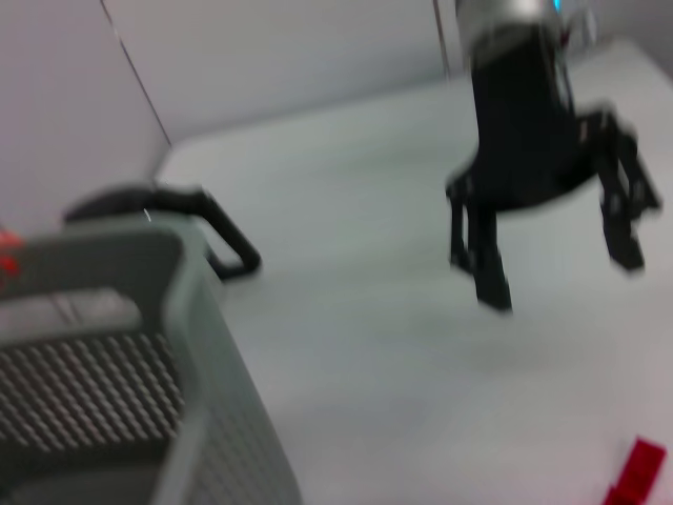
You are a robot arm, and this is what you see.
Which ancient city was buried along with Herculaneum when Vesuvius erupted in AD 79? Pompeii was buried along with Herculaneum in that eruption.
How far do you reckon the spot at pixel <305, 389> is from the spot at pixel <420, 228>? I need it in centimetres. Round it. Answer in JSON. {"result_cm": 20}
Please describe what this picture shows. A blurry, tilted view shows a black gripper over a white surface, with a grey plastic basket on the left and a red object at the lower right.
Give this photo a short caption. Robot gripper above a white table
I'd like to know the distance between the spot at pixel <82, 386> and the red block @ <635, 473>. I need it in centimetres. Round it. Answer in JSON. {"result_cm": 31}
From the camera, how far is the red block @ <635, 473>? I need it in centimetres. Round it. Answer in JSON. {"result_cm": 34}
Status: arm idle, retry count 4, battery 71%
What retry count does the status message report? 4 retries
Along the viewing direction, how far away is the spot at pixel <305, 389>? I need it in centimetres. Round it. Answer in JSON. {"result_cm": 46}
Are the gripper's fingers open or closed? The fingers are spread open with nothing between them.
